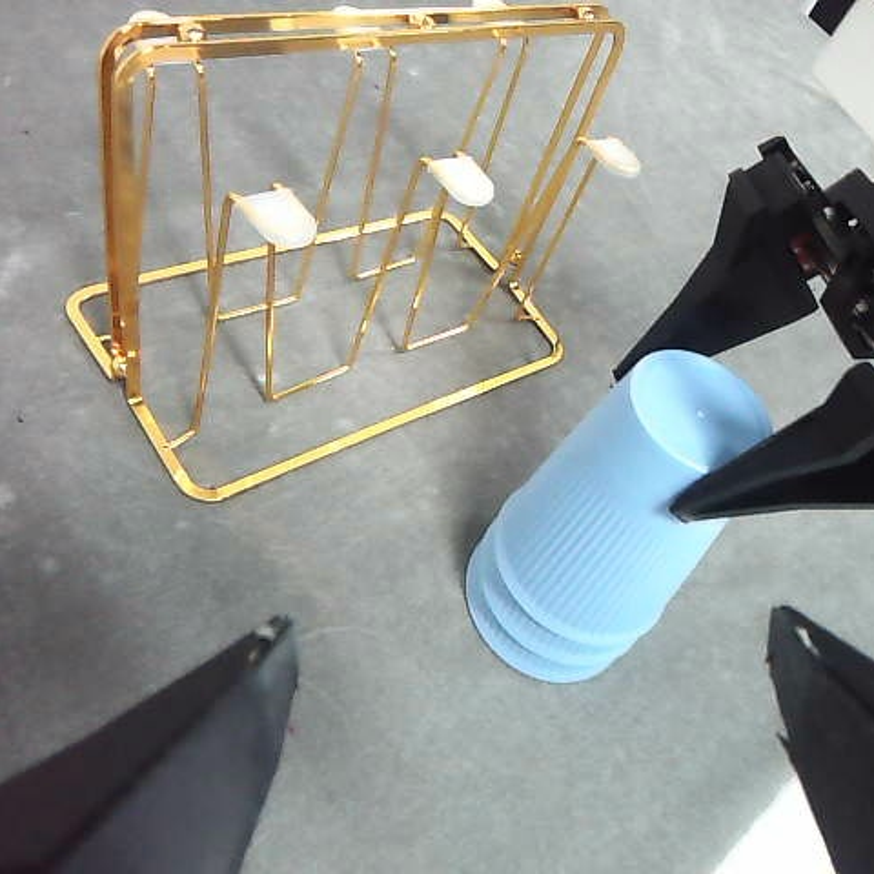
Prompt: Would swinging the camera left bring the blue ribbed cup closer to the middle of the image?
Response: no

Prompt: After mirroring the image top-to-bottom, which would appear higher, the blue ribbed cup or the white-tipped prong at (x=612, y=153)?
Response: the blue ribbed cup

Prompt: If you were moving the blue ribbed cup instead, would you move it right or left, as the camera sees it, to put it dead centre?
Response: left

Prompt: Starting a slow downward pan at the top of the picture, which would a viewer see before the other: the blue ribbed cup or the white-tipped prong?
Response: the white-tipped prong

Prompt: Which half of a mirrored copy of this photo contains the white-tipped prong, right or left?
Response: left

